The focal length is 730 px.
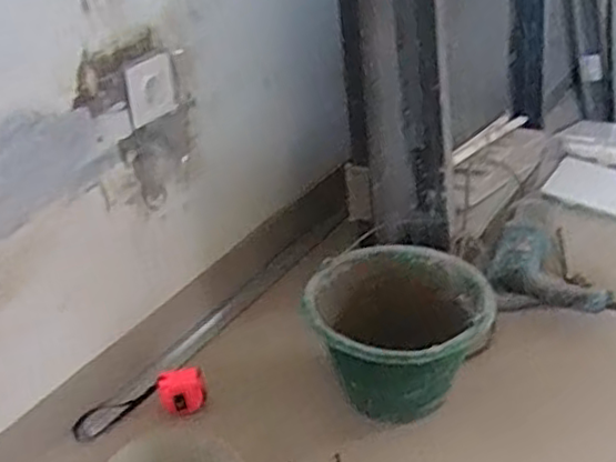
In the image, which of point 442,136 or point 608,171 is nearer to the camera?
point 442,136

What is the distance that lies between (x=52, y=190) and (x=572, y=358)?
0.846m

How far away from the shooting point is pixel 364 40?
3.946ft

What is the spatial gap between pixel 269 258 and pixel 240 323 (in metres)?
0.182

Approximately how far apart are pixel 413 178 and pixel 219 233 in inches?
13.95

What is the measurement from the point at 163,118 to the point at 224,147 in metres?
0.170

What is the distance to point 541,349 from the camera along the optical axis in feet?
4.033

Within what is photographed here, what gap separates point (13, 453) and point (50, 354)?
0.460 feet

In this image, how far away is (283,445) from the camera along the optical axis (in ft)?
3.476

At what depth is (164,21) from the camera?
3.474ft

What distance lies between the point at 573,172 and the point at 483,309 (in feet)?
2.641

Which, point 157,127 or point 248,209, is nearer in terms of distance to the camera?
point 157,127

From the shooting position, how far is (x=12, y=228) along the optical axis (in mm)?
886

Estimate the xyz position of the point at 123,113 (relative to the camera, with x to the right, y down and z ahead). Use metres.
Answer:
(-0.256, -0.163, 1.005)

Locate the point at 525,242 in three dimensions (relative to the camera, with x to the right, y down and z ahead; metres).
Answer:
(0.399, 0.021, 1.366)

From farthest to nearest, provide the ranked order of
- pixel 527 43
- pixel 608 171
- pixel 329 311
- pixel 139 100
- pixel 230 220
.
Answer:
pixel 527 43 > pixel 608 171 > pixel 230 220 > pixel 329 311 > pixel 139 100

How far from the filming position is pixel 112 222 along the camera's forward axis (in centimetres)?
105.0

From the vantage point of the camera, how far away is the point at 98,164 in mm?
992

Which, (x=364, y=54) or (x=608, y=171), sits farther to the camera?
(x=608, y=171)

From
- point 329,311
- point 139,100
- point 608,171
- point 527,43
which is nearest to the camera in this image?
point 139,100

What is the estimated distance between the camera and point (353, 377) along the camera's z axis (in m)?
1.029

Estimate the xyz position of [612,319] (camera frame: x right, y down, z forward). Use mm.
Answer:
(506, 147, 1247)

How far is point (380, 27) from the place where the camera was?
1.188m
